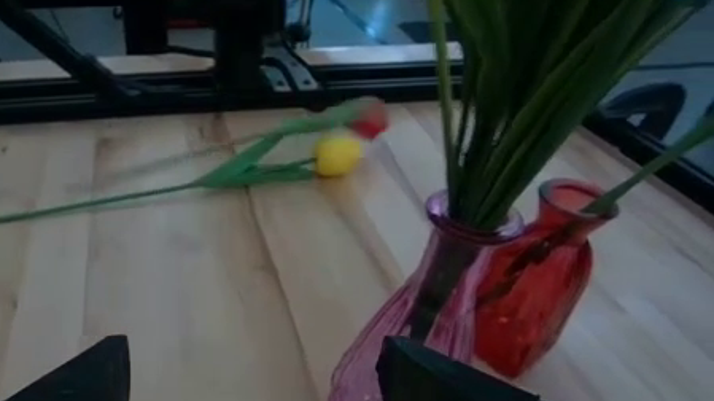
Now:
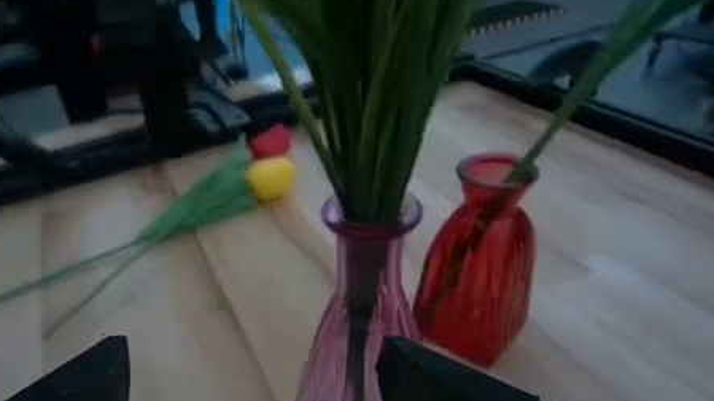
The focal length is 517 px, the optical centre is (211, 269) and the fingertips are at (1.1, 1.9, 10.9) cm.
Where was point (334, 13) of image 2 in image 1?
[517, 24]
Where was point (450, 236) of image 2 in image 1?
[514, 250]
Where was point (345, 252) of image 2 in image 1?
[436, 246]
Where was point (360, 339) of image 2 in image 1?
[424, 327]
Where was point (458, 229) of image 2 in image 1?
[523, 246]
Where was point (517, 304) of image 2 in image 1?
[554, 327]
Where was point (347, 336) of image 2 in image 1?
[411, 321]
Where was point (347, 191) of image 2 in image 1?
[459, 190]
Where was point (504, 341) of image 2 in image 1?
[533, 358]
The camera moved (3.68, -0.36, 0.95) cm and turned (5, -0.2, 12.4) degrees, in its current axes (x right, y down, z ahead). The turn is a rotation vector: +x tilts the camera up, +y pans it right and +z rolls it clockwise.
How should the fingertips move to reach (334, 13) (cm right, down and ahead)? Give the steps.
In image 1: (517, 24)
Lens distortion: small
Without the rotation = (517, 24) rotated by (-5, 0.2, -12.4) degrees = (454, 20)
Disparity in x = 454 − 334 = 120 px
Pixels from centre = 454 − 211 = 243 px
Depth = (focal length × move right − pixels from centre × move ahead) ÷ disparity = (517 × 3.68 − 243 × 0.95) ÷ 120 = (1902.56 − 230.85) ÷ 120 = 1671.71 ÷ 120 = 13.9 cm
Right of the camera = (x − centre x) × depth ÷ focal length = (334 − 211) × 13.9 ÷ 517 = 3.3 cm
Down from the camera = (y − centre y) × depth ÷ focal length = (13 − 269) × 13.9 ÷ 517 = -6.9 cm
Offset = (right, down, depth) − fingertips = (3.3, -6.9, 13.9) − (1.1, 1.9, 10.9) = (2.2, -8.8, 3.0) cm
Would the fingertips close on that exact spot? no
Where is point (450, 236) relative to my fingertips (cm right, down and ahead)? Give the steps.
In image 1: (514, 250)
Lens distortion: small
Without the rotation = (514, 250) rotated by (-5, 0.2, -12.4) degrees = (509, 230)
Disparity in x = 509 − 450 = 59 px
Pixels from centre = 509 − 211 = 298 px
Depth = (focal length × move right − pixels from centre × move ahead) ÷ disparity = (517 × 3.68 − 298 × 0.95) ÷ 59 = (1902.56 − 283.1) ÷ 59 = 1619.46 ÷ 59 = 27.4 cm
Right of the camera = (x − centre x) × depth ÷ focal length = (450 − 211) × 27.4 ÷ 517 = 12.7 cm
Down from the camera = (y − centre y) × depth ÷ focal length = (236 − 269) × 27.4 ÷ 517 = -1.7 cm
Offset = (right, down, depth) − fingertips = (12.7, -1.7, 27.4) − (1.1, 1.9, 10.9) = (11.6, -3.6, 16.5) cm
Would the fingertips close on that exact spot? no
